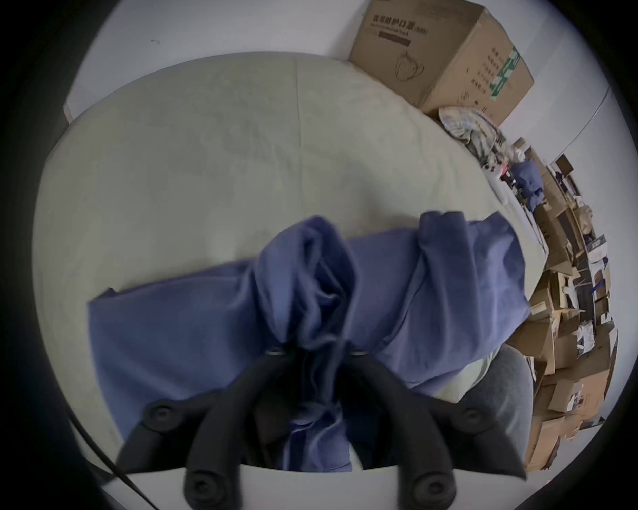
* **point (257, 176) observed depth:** 7 inches
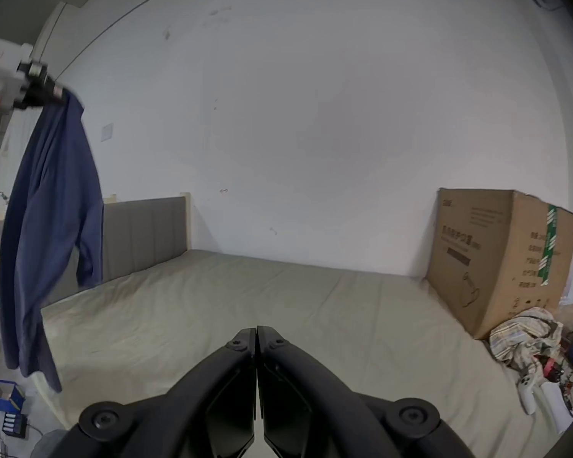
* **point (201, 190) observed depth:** 52 inches
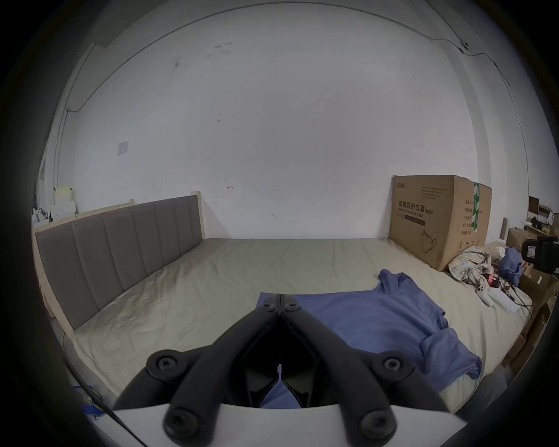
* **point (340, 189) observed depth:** 44 inches
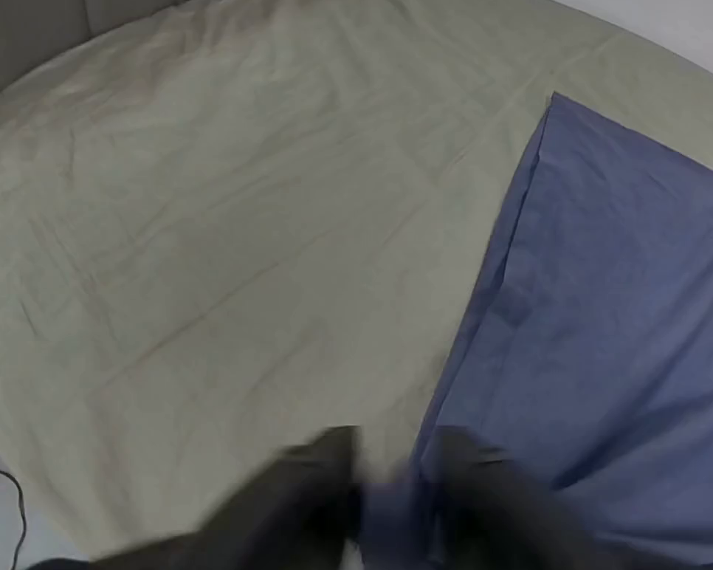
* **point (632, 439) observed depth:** 7 inches
